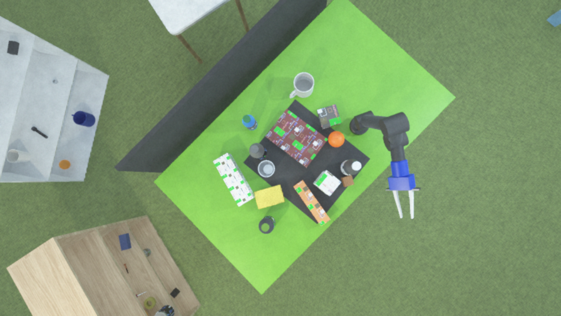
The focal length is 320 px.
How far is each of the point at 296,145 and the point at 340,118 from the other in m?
0.21

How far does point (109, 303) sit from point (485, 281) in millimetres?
2123

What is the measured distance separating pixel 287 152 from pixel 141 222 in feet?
4.25

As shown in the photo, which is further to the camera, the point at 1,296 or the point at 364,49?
the point at 1,296

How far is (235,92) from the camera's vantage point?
152.6 cm

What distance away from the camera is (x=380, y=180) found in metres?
2.03

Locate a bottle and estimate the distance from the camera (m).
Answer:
(250, 122), 1.239 m

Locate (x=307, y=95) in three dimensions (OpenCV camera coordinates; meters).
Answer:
(0.114, -0.261, 1.332)

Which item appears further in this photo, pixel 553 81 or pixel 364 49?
pixel 553 81

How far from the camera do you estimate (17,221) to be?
215.0 centimetres

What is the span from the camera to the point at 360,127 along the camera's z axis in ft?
3.88

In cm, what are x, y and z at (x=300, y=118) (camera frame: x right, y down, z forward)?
(8.2, -16.3, 132.6)

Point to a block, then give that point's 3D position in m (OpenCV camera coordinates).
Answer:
(347, 180), at (0.271, 0.092, 1.280)

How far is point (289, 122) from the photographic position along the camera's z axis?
1327 mm

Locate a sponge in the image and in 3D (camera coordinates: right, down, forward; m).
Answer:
(269, 197), at (-0.045, 0.160, 1.297)

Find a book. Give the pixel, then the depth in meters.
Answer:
(296, 138), 1.321 meters

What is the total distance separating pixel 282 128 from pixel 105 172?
145.1 cm

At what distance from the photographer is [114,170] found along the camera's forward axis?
2.13 metres

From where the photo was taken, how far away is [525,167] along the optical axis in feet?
6.50

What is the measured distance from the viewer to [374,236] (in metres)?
2.01

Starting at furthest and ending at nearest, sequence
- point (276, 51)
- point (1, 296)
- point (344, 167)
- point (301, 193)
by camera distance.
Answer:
point (1, 296), point (276, 51), point (301, 193), point (344, 167)
